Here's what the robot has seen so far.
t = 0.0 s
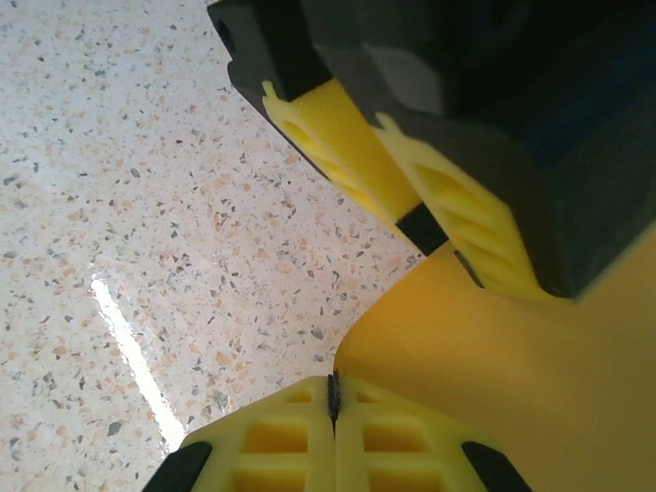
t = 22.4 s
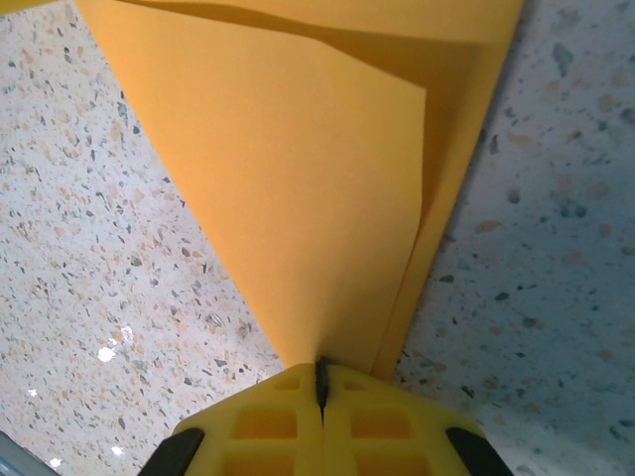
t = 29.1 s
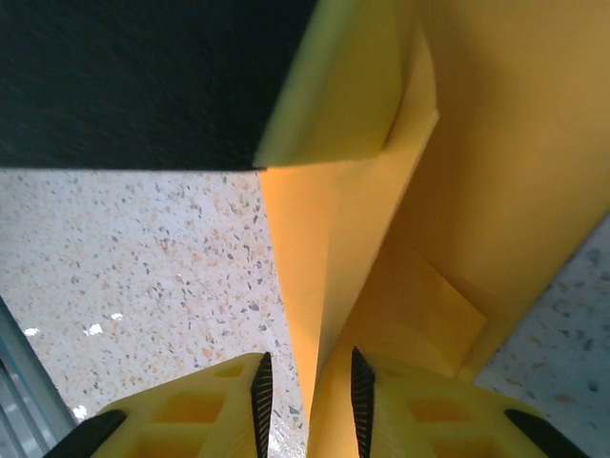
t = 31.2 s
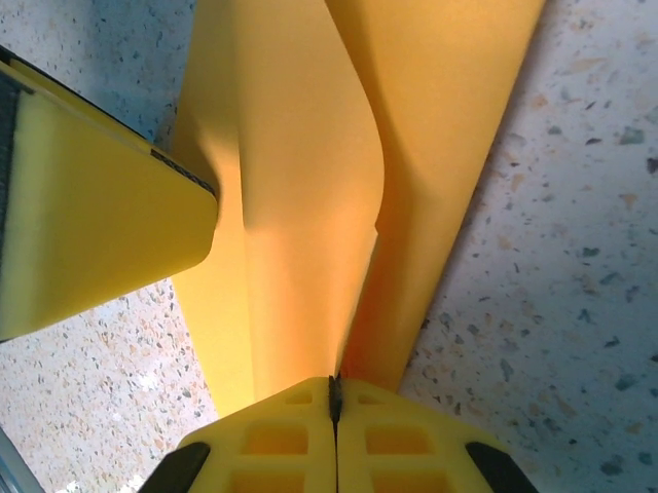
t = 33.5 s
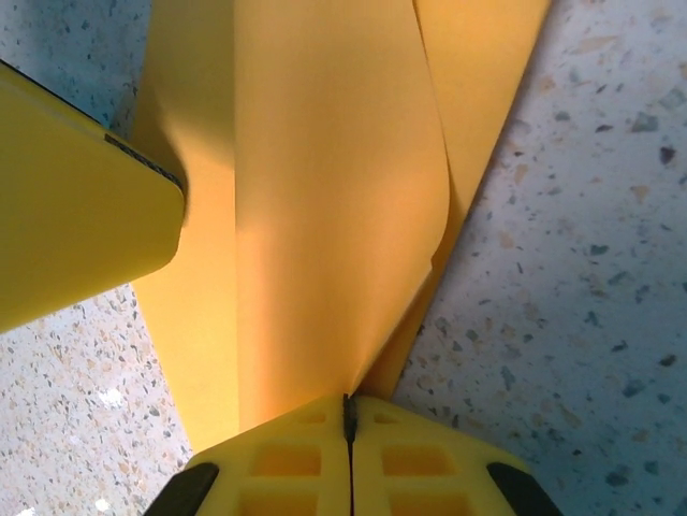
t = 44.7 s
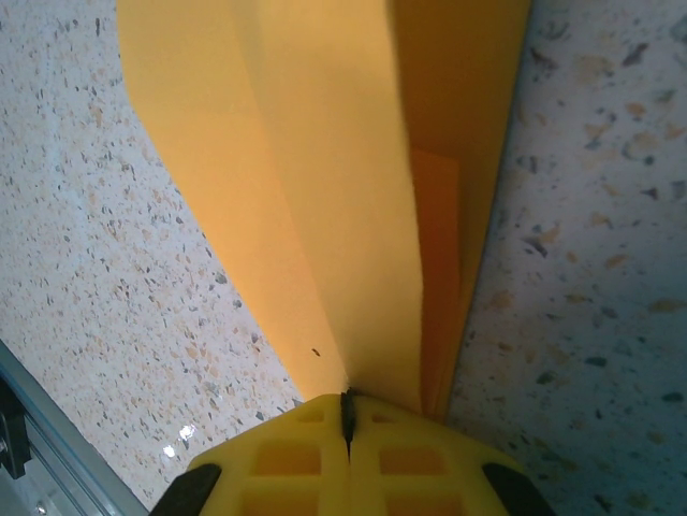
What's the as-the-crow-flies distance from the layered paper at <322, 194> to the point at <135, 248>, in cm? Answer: about 8.3cm
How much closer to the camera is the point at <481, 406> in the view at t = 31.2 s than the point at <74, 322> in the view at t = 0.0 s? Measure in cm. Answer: 5.3cm
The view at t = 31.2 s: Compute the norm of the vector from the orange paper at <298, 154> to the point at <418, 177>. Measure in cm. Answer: about 2.9cm
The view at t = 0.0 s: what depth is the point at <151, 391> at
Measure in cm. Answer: about 13.3cm
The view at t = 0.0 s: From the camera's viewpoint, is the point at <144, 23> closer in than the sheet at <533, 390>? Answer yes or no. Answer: no
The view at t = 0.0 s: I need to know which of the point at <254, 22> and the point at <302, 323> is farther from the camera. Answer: the point at <302, 323>
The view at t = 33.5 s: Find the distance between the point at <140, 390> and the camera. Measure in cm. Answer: about 13.5cm
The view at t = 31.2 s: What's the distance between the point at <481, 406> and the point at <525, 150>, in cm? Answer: about 5.3cm
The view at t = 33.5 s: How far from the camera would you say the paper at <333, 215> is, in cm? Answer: about 8.5cm
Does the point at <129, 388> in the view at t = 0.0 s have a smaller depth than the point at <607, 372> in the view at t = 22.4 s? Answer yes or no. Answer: no
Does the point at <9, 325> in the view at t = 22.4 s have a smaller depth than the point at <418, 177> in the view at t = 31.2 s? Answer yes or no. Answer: no
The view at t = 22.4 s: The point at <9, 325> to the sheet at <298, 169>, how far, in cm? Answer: about 15.6cm
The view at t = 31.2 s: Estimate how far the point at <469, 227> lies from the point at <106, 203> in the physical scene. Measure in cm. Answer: about 6.7cm
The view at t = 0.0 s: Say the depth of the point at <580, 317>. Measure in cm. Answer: about 12.4cm
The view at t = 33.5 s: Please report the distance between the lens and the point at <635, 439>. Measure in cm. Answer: about 7.0cm
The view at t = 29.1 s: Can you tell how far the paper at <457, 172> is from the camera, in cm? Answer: about 9.5cm
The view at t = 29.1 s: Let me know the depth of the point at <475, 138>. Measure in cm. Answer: about 9.3cm
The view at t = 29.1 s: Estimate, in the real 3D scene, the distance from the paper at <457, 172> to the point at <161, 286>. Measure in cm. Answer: about 12.9cm
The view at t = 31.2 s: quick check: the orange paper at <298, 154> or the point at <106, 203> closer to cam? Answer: the point at <106, 203>
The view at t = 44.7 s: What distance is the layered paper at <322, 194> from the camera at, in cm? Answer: about 7.8cm
